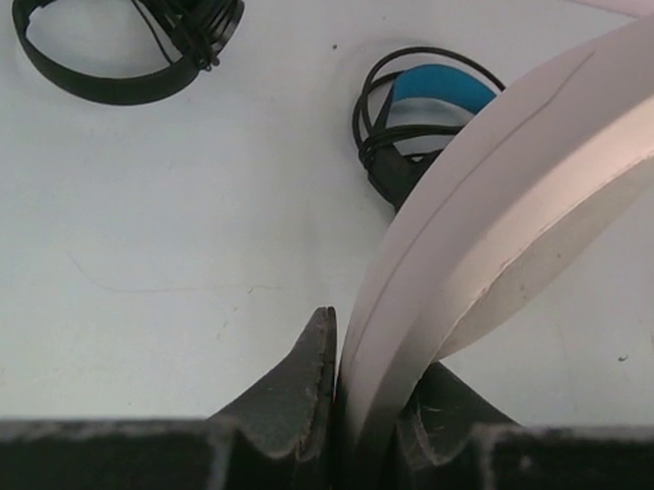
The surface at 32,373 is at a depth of 16.7 in.
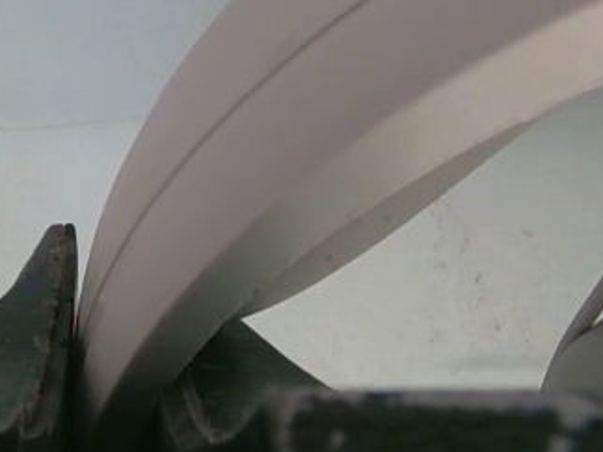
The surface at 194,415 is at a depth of 2.8 in.
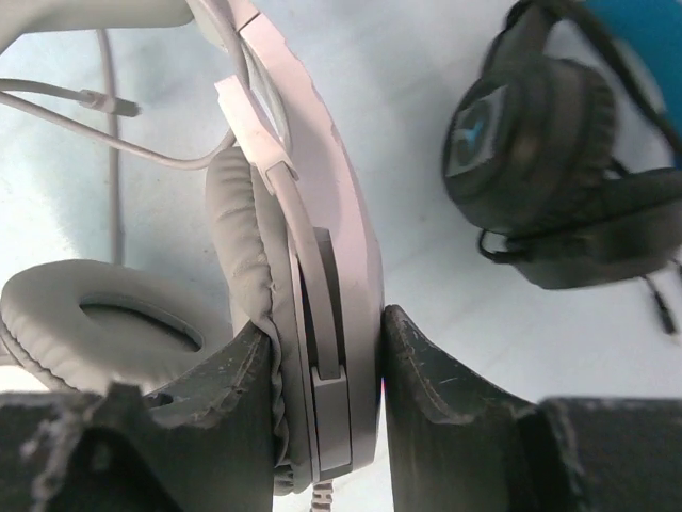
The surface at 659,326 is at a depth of 13.6 in.
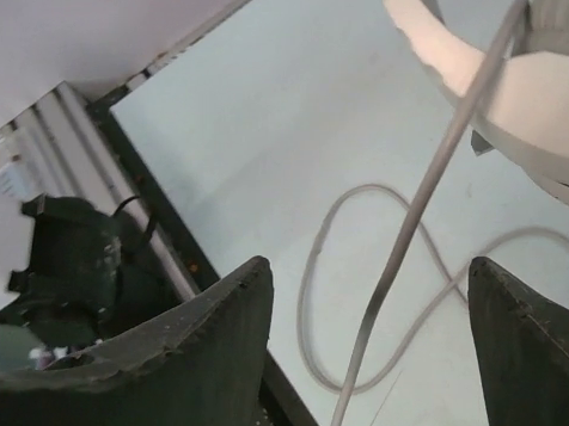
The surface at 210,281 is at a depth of 18.2 in.
